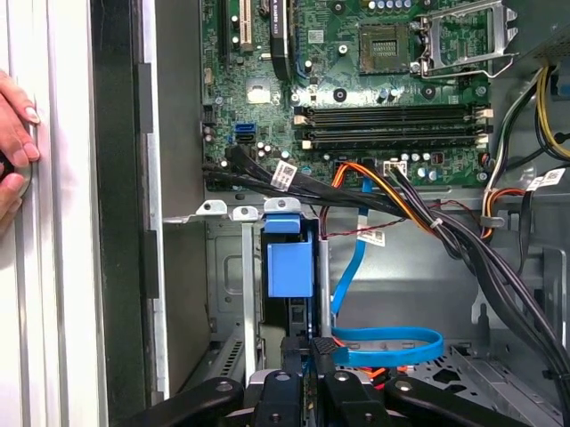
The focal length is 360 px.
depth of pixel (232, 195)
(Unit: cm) 32.4cm
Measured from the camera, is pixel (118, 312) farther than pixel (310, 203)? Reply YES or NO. NO
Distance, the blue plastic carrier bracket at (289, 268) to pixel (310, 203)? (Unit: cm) 8.8cm
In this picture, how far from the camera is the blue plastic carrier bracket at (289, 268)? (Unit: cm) 17.0cm
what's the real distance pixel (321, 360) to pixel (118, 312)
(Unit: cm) 9.3cm
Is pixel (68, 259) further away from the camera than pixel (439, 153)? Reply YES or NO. YES
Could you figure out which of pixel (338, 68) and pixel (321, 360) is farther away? pixel (338, 68)
